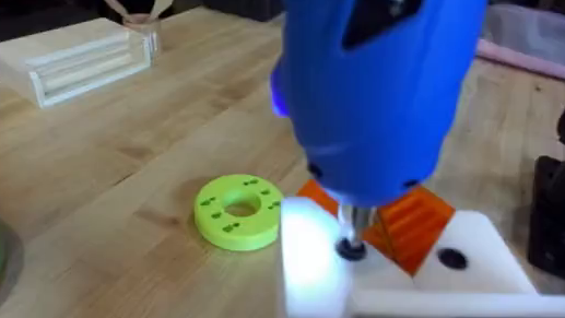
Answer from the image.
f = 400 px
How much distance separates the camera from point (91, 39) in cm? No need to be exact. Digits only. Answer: 58
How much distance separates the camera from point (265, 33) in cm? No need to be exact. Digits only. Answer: 81
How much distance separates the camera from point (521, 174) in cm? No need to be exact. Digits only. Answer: 51
